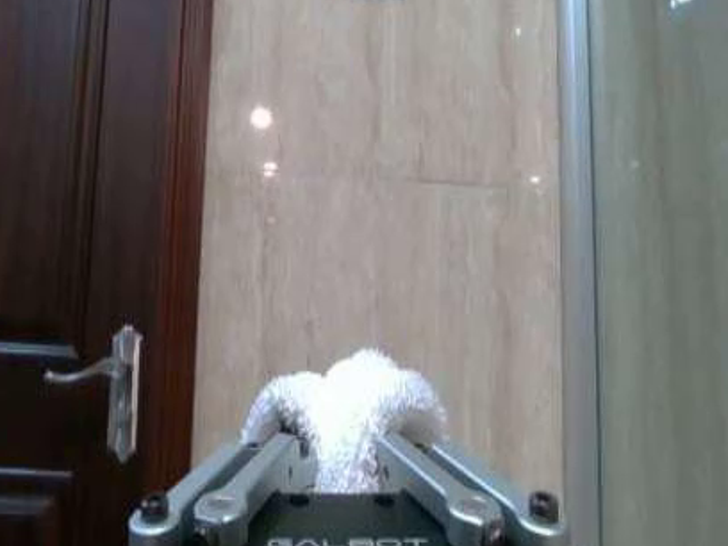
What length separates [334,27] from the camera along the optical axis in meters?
0.85

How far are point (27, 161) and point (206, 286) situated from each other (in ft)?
1.17

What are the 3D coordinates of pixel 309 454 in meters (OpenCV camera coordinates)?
(-0.017, 0.041, 0.179)

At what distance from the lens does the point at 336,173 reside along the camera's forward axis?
83.3 cm

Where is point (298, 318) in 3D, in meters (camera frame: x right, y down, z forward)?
(-0.093, 0.047, 0.808)

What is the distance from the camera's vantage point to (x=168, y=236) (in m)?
0.78

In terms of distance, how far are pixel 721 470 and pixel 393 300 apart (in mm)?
392

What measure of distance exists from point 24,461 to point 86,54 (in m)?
0.49

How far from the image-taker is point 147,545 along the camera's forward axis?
0.12 metres

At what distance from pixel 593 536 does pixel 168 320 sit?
0.60 m

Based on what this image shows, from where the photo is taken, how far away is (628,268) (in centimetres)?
82.3

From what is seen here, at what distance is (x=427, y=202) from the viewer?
84.8 centimetres

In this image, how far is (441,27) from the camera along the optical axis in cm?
87.4

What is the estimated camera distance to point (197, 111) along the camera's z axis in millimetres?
793

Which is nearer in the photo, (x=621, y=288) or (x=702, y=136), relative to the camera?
(x=702, y=136)

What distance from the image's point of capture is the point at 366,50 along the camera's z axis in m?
0.86

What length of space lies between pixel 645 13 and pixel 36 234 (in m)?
0.94

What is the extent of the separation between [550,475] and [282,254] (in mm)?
436

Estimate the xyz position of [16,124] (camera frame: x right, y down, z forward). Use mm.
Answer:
(-559, -179, 868)

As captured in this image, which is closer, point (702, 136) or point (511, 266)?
point (702, 136)
